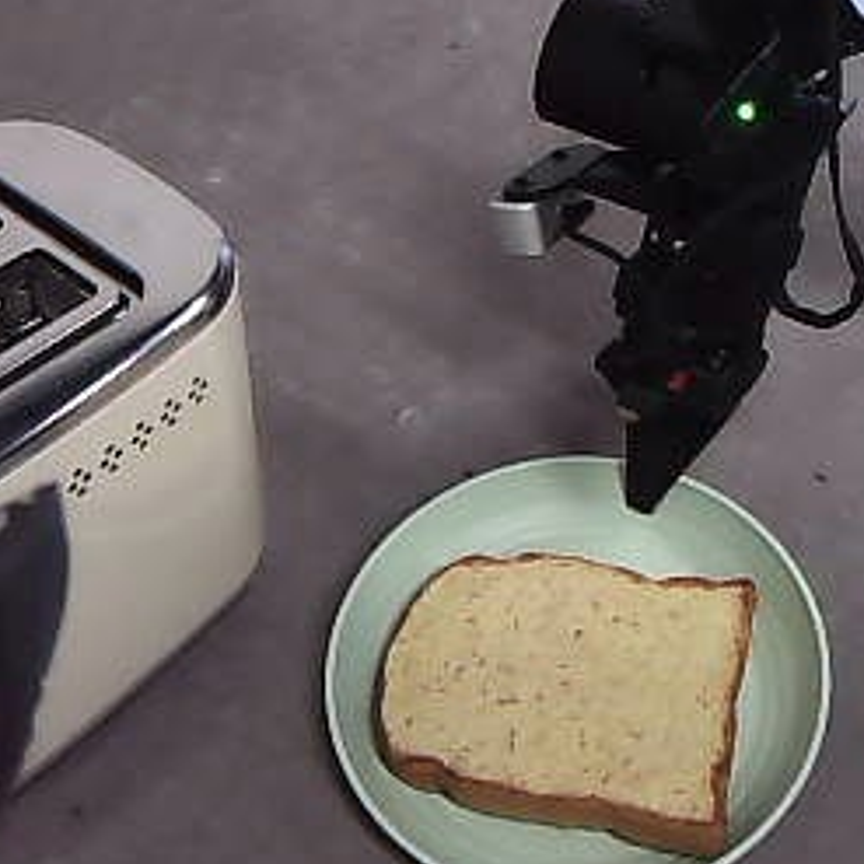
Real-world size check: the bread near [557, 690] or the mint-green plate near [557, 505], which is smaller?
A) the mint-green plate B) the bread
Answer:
B
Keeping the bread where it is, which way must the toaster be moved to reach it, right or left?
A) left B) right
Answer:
B
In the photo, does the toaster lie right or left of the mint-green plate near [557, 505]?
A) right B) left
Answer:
B
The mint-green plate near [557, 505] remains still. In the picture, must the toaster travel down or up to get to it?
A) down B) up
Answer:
A
